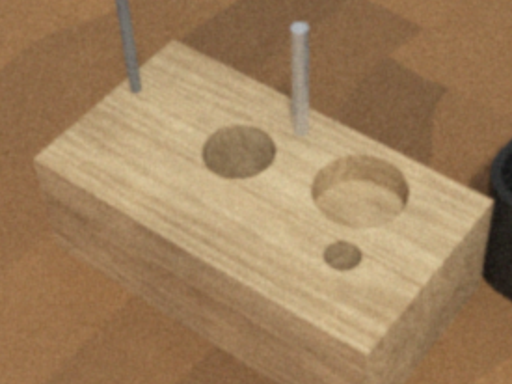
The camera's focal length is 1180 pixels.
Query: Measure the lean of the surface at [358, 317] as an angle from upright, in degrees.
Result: 90 deg
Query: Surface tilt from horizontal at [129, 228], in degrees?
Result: 89 deg
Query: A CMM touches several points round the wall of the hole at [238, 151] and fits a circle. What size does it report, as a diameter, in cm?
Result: 4 cm
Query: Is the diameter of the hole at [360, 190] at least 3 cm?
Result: yes
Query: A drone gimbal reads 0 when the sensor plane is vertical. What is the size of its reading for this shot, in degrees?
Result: 49 deg
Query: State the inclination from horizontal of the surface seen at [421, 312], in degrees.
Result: 90 deg
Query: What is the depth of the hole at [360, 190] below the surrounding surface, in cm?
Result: 2 cm
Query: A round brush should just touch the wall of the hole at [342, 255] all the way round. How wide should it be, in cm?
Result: 2 cm
